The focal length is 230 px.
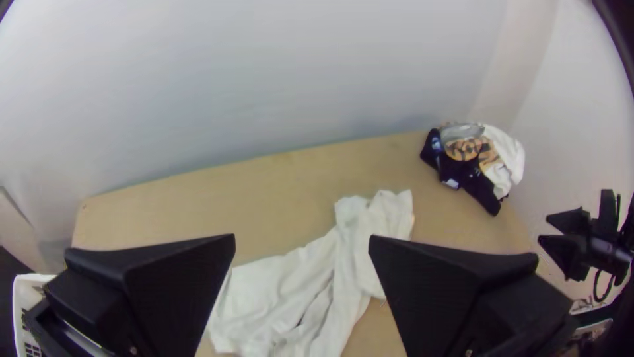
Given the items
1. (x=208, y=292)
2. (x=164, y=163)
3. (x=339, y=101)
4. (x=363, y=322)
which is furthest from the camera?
(x=339, y=101)

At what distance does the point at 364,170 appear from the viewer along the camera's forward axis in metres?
0.527

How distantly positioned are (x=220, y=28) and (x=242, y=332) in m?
0.506

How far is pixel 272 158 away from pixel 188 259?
47.9 centimetres

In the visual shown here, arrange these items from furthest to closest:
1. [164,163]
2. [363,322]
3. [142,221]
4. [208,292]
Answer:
[164,163] > [142,221] > [363,322] > [208,292]

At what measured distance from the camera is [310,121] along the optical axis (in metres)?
0.551

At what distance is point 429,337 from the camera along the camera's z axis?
0.173 feet

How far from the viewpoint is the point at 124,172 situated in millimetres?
434

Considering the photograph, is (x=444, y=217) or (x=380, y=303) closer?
(x=380, y=303)

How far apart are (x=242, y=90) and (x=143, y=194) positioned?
33.4 cm

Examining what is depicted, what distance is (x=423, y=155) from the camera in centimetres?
56.0

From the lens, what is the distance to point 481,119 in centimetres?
89.1

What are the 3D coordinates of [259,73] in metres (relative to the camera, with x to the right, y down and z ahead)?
(-0.082, -0.219, 0.412)

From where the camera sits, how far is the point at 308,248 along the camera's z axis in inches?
15.29

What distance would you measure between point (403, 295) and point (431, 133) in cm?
63.8

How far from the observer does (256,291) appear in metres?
0.328

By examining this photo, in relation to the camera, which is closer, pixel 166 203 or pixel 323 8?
pixel 323 8

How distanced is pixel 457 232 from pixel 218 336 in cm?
53.0

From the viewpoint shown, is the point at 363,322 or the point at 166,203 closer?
the point at 363,322

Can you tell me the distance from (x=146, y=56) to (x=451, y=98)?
931mm

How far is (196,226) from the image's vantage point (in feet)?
1.352

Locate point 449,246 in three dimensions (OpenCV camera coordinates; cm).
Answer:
(32.2, 13.7, 40.5)

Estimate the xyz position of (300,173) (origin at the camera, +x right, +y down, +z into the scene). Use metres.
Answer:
(0.000, -0.021, 0.511)
